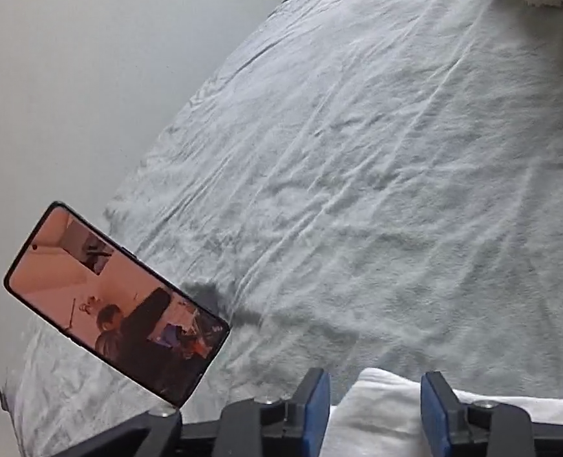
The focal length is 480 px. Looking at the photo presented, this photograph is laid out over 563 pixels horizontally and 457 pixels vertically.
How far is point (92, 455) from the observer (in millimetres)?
68

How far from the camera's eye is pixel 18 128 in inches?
52.53

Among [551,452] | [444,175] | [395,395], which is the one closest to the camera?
[551,452]

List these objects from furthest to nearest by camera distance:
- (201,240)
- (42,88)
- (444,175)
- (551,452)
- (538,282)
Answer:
(42,88), (201,240), (444,175), (538,282), (551,452)

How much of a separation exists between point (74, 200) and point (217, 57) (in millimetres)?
722

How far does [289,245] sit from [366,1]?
1.561 ft

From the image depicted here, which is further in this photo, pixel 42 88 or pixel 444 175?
pixel 42 88

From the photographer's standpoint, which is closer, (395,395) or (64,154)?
(395,395)

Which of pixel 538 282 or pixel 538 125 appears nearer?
pixel 538 282

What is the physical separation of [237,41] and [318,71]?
1302 mm

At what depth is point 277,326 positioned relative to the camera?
29.3 cm

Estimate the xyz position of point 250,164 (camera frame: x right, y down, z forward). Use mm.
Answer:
(-34, -69, 515)

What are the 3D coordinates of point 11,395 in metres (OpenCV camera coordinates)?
(-0.473, 0.265, 0.692)

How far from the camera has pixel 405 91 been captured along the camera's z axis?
14.68 inches

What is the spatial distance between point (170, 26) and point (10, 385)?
1.31 metres

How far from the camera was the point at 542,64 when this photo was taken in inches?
10.71

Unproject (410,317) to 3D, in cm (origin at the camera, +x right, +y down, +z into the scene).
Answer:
(6.2, 4.3, 22.4)

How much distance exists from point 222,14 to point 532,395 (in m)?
1.80

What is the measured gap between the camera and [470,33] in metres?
0.36

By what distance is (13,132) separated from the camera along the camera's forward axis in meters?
1.33

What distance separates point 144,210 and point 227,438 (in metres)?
0.68

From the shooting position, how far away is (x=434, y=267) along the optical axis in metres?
0.23

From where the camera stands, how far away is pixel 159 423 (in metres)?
0.08
